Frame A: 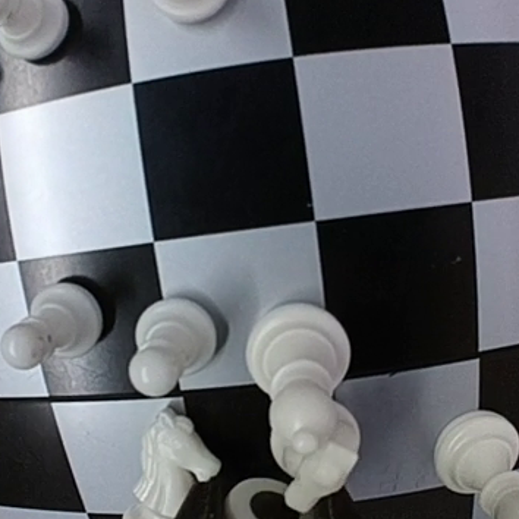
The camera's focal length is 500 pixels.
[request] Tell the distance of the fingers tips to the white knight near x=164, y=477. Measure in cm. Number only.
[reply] 2.2
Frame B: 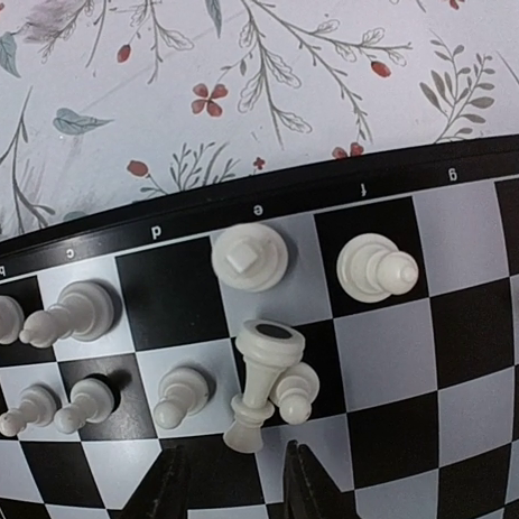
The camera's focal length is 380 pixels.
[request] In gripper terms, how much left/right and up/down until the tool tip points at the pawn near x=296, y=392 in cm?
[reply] 1.6 right and 1.6 up
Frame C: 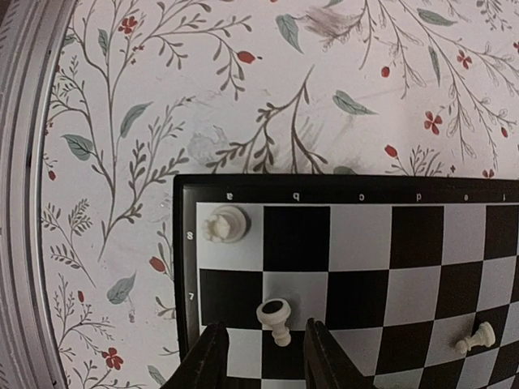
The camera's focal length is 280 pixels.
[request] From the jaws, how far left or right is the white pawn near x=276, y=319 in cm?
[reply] 0.6 right
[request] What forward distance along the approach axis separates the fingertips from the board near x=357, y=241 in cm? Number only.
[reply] 4.1
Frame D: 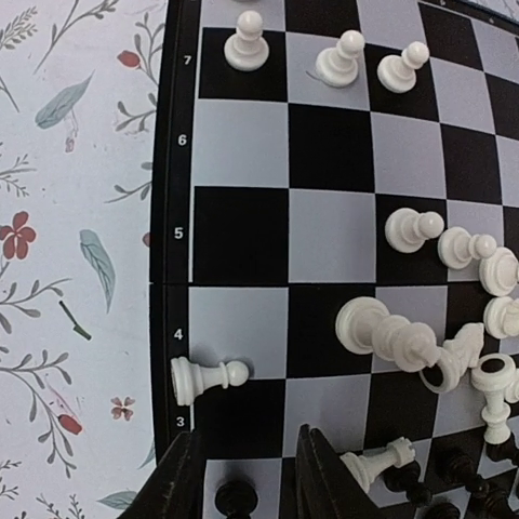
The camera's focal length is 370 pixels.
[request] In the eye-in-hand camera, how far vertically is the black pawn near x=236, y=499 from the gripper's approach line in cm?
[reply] 3.9 down
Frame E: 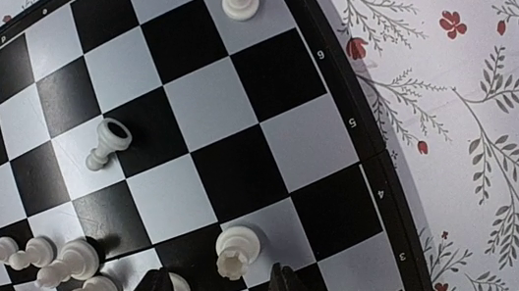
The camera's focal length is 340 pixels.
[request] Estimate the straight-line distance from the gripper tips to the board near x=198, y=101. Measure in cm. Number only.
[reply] 7.5
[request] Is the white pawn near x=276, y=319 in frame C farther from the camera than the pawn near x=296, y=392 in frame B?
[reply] Yes.
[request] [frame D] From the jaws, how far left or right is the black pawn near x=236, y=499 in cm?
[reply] 0.4 left
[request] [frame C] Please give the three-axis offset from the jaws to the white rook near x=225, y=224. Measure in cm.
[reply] 1.5 left, 3.2 up and 2.7 forward
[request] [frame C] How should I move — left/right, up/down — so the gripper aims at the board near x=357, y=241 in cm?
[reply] 4.5 right and 1.3 up
